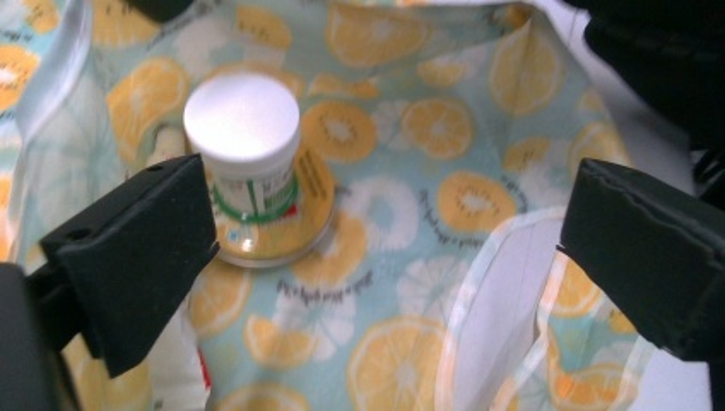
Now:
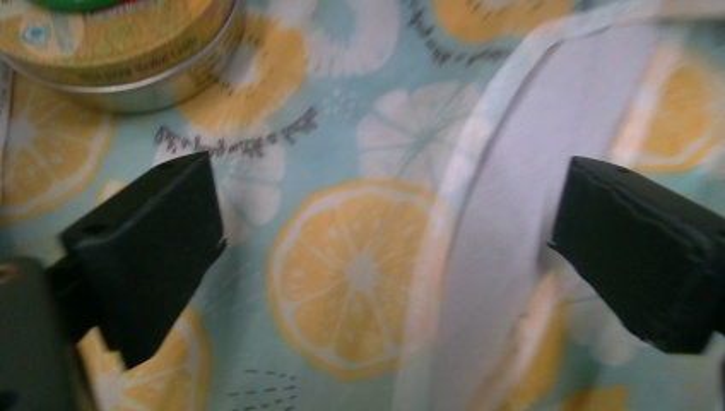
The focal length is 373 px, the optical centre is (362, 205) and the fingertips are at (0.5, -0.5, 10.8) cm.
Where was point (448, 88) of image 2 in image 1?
[449, 260]
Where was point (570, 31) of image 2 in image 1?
[516, 226]
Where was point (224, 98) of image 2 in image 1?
[317, 262]
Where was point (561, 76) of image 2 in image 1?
[512, 254]
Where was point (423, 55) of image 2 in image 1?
[433, 237]
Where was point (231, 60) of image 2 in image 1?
[321, 238]
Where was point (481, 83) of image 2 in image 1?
[468, 260]
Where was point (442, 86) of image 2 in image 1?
[445, 258]
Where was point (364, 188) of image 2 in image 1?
[403, 322]
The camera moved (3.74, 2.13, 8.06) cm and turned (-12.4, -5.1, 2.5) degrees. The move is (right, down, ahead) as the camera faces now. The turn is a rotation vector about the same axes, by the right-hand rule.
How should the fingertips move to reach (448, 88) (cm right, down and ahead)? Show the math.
Match in image 1: (449, 260)
Lens distortion: small
Without the rotation = (449, 260) rotated by (12.4, 5.1, -2.5) degrees = (485, 175)
Disparity in y = 175 - 88 = 87 px
Pixels from centre = 175 - 205 = -30 px
Depth = (focal length × move down - pixels from centre × move ahead) / disparity = (373 × 2.13 - (-30) × 8.06) / 87 = (794.49 - (-241.8)) / 87 = 1036.29 / 87 = 11.9 cm
Right of the camera = (x - centre x) × depth / focal length = (448 - 362) × 11.9 / 373 = 2.7 cm
Down from the camera = (y - centre y) × depth / focal length = (88 - 205) × 11.9 / 373 = -3.7 cm
From the fingertips = (right, down, depth) - fingertips = (2.7, -3.7, 11.9) - (0.5, -0.5, 10.8) = (2.2, -3.2, 1.1) cm
Between the fingers? no
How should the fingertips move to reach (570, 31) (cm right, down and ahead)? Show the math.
Match in image 1: (516, 226)
Lens distortion: small
Without the rotation = (516, 226) rotated by (12.4, 5.1, -2.5) degrees = (558, 136)
Disparity in y = 136 - 31 = 105 px
Pixels from centre = 136 - 205 = -69 px
Depth = (focal length × move down - pixels from centre × move ahead) / disparity = (373 × 2.13 - (-69) × 8.06) / 105 = (794.49 - (-556.14)) / 105 = 1350.63 / 105 = 12.9 cm
Right of the camera = (x - centre x) × depth / focal length = (570 - 362) × 12.9 / 373 = 7.2 cm
Down from the camera = (y - centre y) × depth / focal length = (31 - 205) × 12.9 / 373 = -6.0 cm
From the fingertips = (right, down, depth) - fingertips = (7.2, -6.0, 12.9) - (0.5, -0.5, 10.8) = (6.7, -5.5, 2.1) cm
Between the fingers? no
